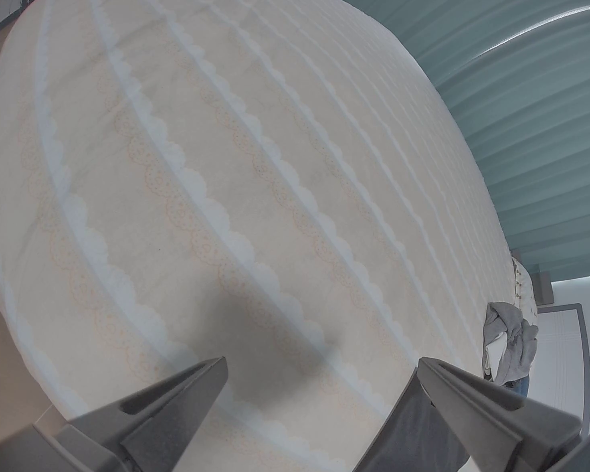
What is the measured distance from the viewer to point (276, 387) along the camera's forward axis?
127 millimetres

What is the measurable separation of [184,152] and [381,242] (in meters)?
0.208

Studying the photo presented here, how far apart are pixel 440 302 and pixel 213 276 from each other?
316 millimetres

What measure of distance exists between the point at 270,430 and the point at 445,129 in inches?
35.54

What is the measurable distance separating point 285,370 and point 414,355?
176mm

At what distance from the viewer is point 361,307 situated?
184 mm

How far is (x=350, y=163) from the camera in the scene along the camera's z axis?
0.772 ft

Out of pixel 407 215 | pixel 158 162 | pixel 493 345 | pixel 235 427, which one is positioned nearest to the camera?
pixel 235 427

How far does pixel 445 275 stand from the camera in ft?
0.960

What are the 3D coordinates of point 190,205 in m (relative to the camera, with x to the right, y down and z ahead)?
(-0.072, -0.022, 0.138)

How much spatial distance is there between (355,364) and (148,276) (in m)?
0.179

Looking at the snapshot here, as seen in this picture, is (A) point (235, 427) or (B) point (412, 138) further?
(B) point (412, 138)

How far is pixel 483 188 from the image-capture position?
0.759m

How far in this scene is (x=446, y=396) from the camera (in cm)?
5.2

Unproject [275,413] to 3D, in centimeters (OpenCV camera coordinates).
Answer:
(-1.8, 12.7, 11.9)

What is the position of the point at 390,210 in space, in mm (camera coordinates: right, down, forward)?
(122, -35, 250)

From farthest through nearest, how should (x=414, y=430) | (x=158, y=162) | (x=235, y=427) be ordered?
(x=414, y=430) > (x=158, y=162) > (x=235, y=427)

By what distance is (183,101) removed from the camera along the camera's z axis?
15.5 centimetres

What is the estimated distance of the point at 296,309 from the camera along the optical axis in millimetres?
153

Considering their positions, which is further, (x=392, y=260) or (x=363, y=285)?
(x=392, y=260)

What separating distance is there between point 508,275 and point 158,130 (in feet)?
4.332

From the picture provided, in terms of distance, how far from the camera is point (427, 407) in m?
0.178

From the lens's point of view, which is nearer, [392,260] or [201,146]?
[201,146]
